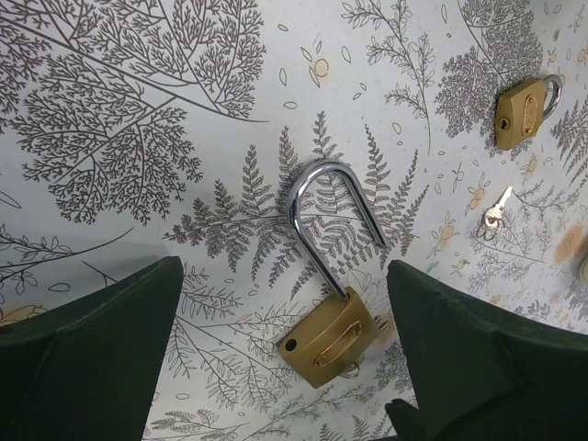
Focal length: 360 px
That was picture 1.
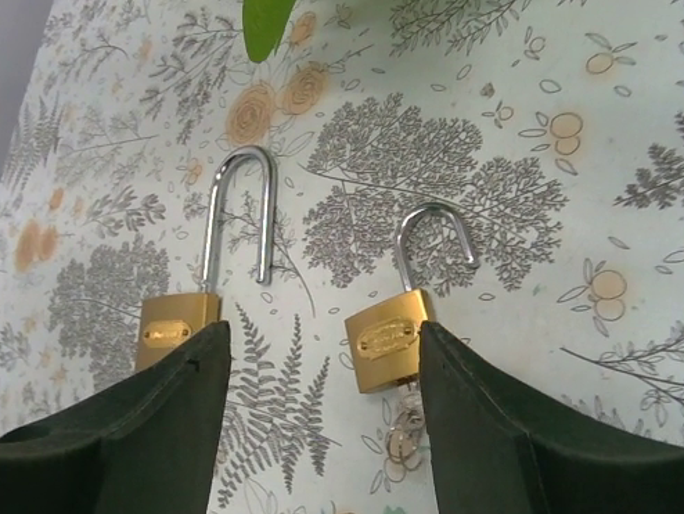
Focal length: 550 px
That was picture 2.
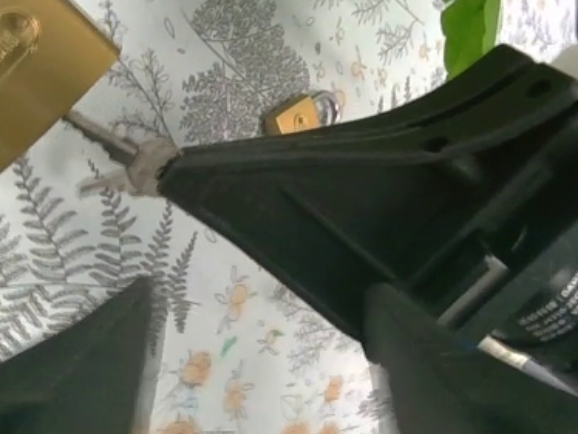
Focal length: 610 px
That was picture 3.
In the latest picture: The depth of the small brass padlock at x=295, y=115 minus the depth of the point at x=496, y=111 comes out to 140 mm.
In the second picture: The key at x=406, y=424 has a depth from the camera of 208 mm.
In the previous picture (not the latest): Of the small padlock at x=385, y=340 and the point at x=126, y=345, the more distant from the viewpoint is the point at x=126, y=345.
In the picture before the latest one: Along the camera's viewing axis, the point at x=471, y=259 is 206 mm out.
